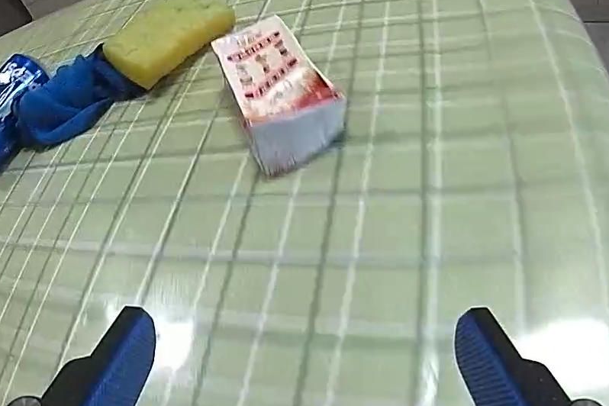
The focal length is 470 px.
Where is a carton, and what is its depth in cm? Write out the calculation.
Pixel: (280, 89)
Edge pixels: (240, 112), (322, 73)
Size in the image = √((322 - 240)² + (112 - 73)²) = 91 px
True size ≈ 5.0 cm
Distance = focal length × true size / size in the image = 470 × 5.0 / 91 = 25.8 cm
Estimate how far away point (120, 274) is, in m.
0.242
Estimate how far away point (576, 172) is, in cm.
19.9
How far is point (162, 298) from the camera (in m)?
0.224
